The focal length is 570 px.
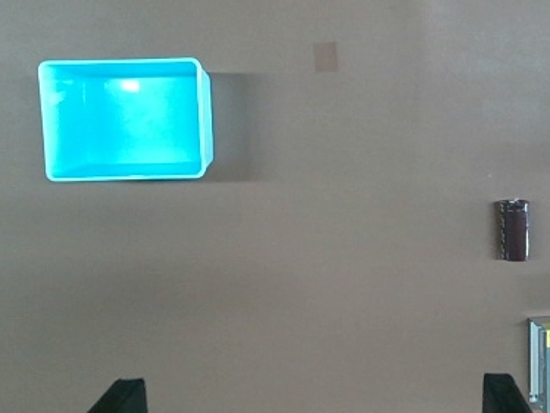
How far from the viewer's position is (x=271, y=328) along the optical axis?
62.8 centimetres

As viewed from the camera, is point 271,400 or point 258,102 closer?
point 258,102

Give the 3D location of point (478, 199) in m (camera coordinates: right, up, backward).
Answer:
(0.216, 0.007, -0.583)

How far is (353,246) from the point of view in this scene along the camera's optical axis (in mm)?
605

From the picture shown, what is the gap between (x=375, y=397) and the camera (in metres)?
0.631

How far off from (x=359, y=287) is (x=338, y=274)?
0.027 meters

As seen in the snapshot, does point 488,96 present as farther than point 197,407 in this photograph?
No

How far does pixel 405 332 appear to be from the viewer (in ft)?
2.018

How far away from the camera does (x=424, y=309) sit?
0.609m

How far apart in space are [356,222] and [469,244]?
0.124 metres

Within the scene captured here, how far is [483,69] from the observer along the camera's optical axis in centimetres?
55.9

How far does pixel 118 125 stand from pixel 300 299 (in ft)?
0.861

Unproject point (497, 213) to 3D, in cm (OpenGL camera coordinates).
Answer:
(23.7, -0.8, -58.3)

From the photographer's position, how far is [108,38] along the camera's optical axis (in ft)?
1.947

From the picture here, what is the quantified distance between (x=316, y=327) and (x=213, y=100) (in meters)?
0.264

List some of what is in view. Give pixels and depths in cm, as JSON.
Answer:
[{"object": "cyan box", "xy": [122, 118], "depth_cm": 60.7}]

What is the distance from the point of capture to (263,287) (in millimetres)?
622

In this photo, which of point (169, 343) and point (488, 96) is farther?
point (169, 343)
